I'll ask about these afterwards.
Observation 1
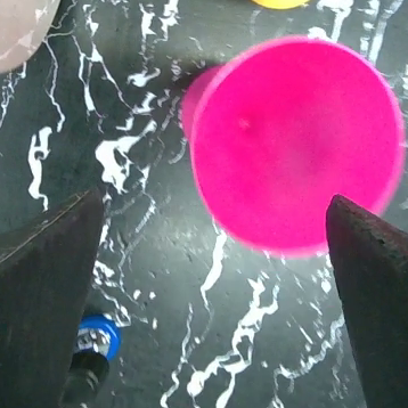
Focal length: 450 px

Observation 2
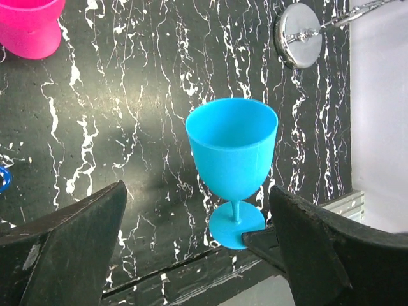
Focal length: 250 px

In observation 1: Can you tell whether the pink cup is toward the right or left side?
right
